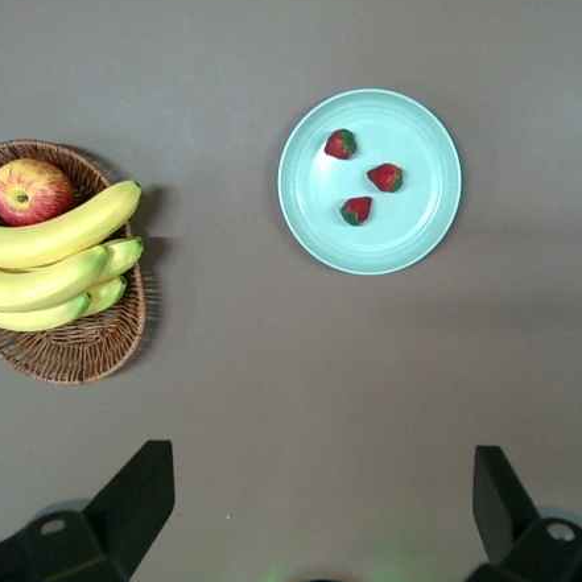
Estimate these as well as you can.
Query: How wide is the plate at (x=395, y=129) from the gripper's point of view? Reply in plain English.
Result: 19.8 cm, roughly.
